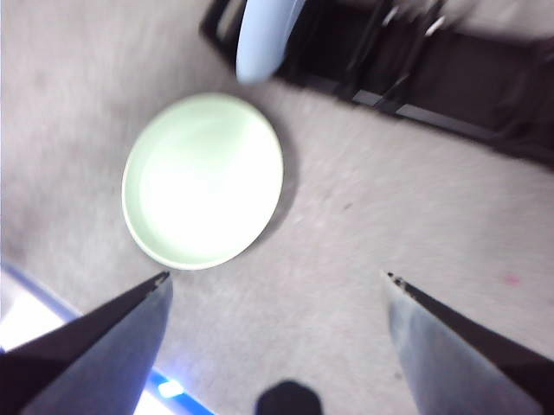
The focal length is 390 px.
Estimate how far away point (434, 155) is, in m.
0.385
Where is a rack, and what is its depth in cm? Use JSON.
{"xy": [424, 73], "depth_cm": 39.7}
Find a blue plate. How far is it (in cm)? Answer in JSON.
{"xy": [264, 35], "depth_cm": 30.8}
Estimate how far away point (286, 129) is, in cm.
44.2
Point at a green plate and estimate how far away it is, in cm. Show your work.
Pixel: (203, 181)
Endpoints: (138, 245), (266, 118)
Size in pixels = √((266 - 138)² + (245 - 118)²) = 180 px
Actual size ≈ 20.2 cm
Depth = focal length · actual size / size in pixels = 390 · 20.2 / 180 = 43.8 cm
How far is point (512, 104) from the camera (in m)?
0.357
